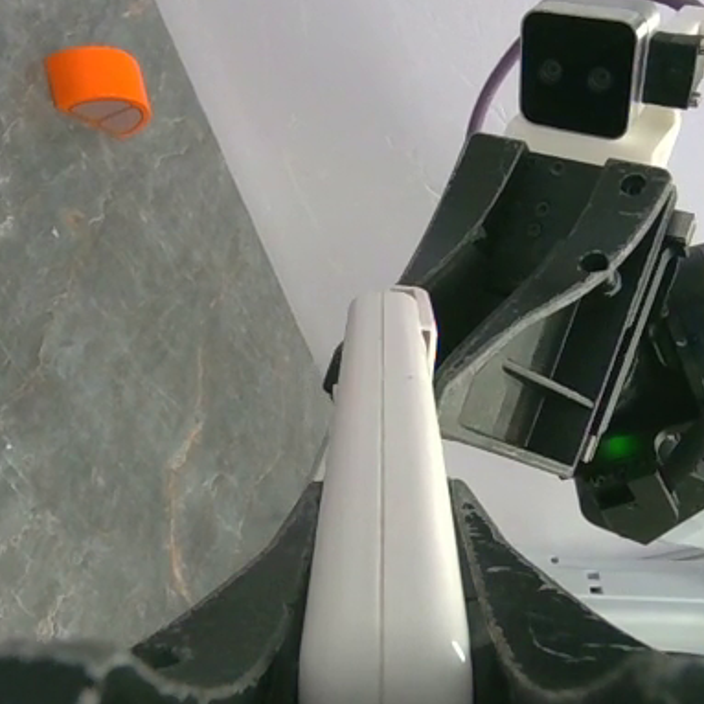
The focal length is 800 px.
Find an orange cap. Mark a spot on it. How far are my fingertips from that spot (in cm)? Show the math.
Where the fingertips would meet: at (391, 497), depth ≈ 14.9 cm
Orange cap: at (94, 72), depth ≈ 46.4 cm
Ahead = object depth − fingertip depth = 46.4 − 14.9 = 31.5 cm
Right of the fingertips ≈ -17.9 cm
Down from the fingertips ≈ -21.0 cm
Distance = √(ahead² + right² + down²) = √(31.5² + (-17.9)² + (-21.0)²) = 41.9 cm
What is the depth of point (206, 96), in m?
0.680
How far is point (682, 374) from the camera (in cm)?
33.8
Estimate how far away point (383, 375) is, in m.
0.134
